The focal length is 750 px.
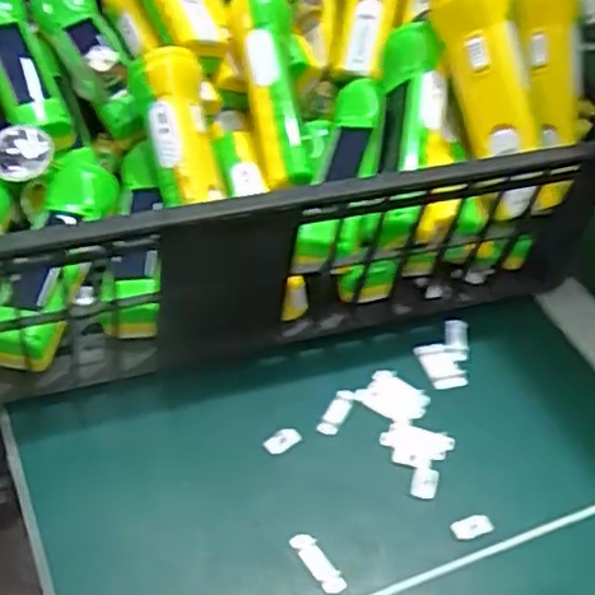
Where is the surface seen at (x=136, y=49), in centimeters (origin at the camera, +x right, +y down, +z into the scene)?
(-13.4, -20.5, 62.8)

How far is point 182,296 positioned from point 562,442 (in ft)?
0.867

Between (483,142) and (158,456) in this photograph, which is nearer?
(158,456)

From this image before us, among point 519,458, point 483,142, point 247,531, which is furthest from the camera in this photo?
point 483,142

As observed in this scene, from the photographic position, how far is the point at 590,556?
45.0 centimetres

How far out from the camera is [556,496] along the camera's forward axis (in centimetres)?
47.6

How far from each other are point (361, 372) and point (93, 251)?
0.207 metres

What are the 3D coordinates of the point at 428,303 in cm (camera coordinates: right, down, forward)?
(9.5, 0.5, 56.1)

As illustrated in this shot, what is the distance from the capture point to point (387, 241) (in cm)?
51.2

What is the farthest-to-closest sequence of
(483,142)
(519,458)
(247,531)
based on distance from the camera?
(483,142)
(519,458)
(247,531)

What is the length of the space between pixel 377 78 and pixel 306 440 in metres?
0.279

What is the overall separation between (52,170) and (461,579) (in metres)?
0.396

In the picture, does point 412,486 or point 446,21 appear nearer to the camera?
point 412,486

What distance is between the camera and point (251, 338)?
1.690ft

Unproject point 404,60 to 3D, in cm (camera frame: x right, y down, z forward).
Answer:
(7.6, -17.0, 56.3)

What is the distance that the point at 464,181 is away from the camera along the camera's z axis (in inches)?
18.73

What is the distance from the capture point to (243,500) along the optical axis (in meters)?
0.445

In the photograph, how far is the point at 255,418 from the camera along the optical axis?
0.480 m

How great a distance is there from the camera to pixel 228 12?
62.5cm

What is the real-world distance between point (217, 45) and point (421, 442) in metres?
0.336

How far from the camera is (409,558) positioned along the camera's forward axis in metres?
0.435

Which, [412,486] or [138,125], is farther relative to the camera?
[138,125]

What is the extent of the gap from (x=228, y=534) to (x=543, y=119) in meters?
0.352
